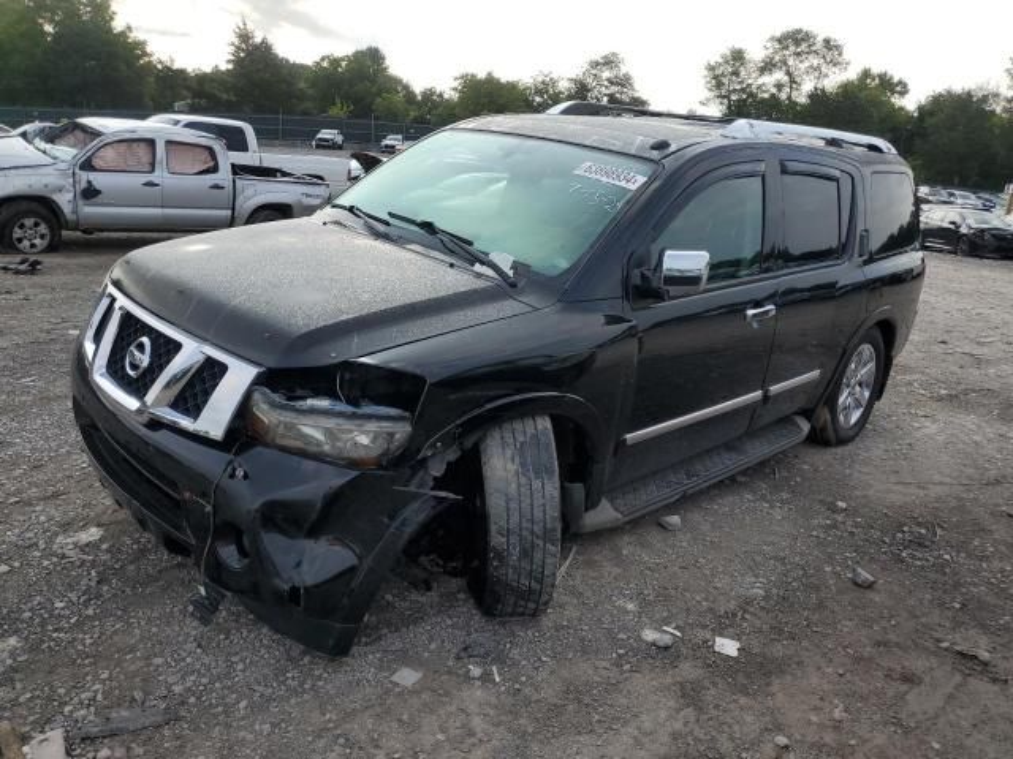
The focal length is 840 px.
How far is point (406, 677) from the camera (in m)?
2.906
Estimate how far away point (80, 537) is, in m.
3.504
